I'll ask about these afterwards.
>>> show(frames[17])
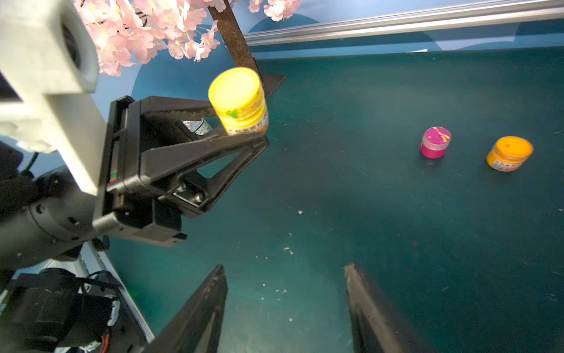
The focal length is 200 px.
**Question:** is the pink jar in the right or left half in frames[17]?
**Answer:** right

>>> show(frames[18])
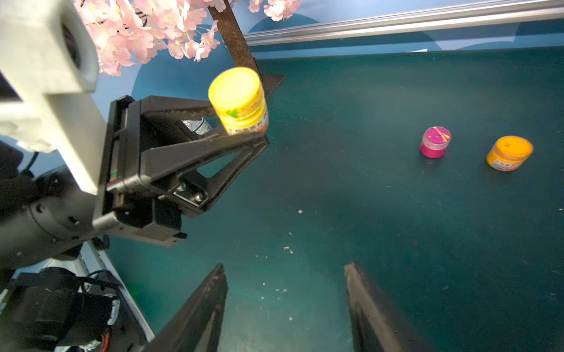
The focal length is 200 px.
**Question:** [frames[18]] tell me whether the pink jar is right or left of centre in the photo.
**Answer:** right

